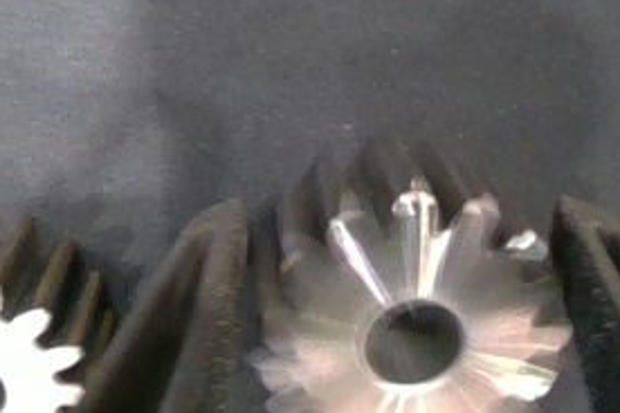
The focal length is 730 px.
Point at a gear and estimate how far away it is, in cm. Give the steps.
Position in the image: (412, 286)
Edge pixels: (282, 290), (559, 369)
Size in the image = √((559 - 282)² + (369 - 290)²) = 288 px
Physical size ≈ 4.5 cm
Depth = focal length · physical size / size in the image = 730 · 4.5 / 288 = 11.4 cm
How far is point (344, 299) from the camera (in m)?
0.106
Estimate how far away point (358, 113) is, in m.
0.128
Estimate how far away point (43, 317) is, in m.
0.110
